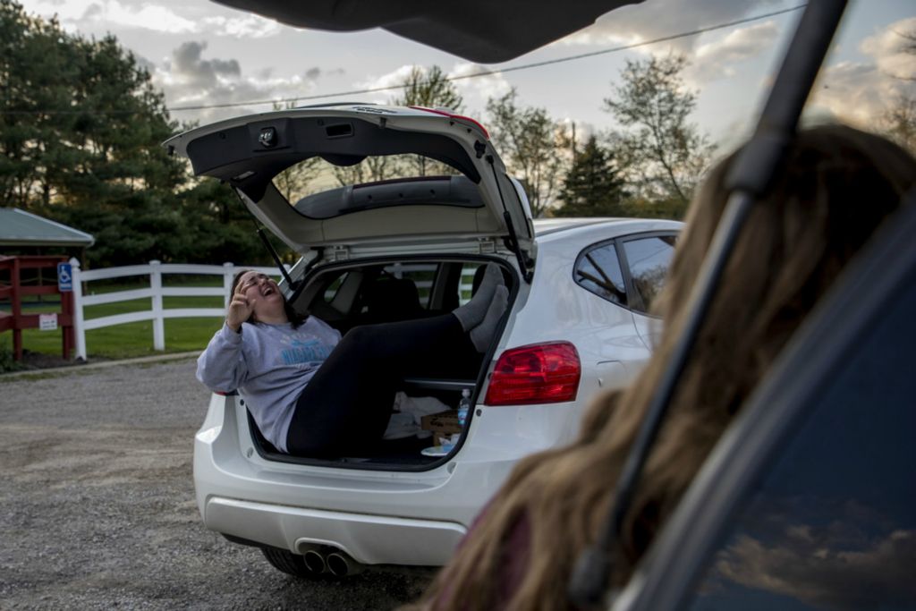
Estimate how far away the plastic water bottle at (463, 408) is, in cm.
428.5
